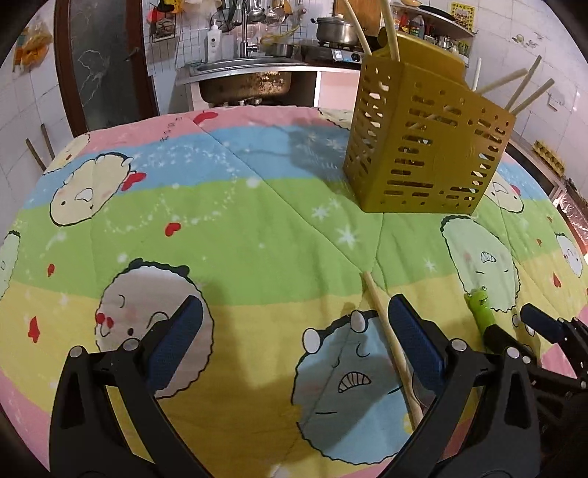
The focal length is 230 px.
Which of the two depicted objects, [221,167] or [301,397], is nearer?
[301,397]

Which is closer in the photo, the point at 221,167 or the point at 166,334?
the point at 166,334

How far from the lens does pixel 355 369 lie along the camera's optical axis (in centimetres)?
11.1

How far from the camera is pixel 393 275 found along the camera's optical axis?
0.15 meters

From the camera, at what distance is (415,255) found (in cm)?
16.3

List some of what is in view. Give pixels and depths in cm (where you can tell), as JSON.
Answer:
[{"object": "quilt", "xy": [220, 228], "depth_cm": 16.9}, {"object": "pot", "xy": [336, 30]}, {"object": "dark door", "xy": [106, 62]}, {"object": "green frog handle", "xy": [480, 305], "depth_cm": 12.8}, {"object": "wooden handle", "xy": [393, 342]}, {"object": "sink", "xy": [242, 73], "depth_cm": 77.8}]

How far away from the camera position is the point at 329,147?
0.844 feet

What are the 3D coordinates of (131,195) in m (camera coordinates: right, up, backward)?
(-0.168, 0.040, -0.189)

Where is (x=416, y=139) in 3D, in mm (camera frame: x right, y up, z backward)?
(93, 71, -143)

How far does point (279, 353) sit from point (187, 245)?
102mm

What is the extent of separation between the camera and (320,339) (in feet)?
0.40

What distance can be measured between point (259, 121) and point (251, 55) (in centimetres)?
120.6

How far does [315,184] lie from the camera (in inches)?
8.22

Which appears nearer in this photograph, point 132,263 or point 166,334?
point 166,334

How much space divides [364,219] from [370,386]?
0.429 ft

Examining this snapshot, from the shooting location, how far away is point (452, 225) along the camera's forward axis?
18.8cm

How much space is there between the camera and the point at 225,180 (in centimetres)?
20.4

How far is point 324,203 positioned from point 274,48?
142.1 centimetres
